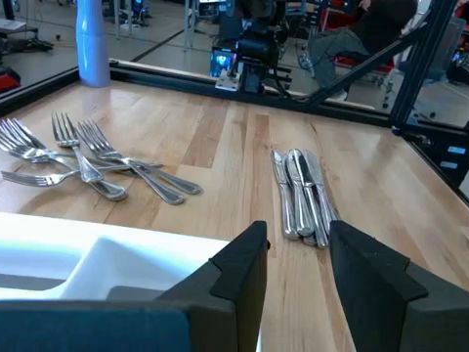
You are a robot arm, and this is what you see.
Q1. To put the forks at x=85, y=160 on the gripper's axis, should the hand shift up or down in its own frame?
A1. down

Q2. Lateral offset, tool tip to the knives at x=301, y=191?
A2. right 2.9 centimeters

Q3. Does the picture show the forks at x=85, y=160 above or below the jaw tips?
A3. above

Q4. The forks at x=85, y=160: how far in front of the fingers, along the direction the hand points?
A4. 30.0 centimeters

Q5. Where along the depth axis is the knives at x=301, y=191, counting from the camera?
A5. 43.6 centimeters

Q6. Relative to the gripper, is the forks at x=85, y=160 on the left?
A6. yes

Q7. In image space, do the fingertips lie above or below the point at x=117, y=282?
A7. above

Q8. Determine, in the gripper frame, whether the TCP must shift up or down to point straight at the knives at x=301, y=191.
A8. down

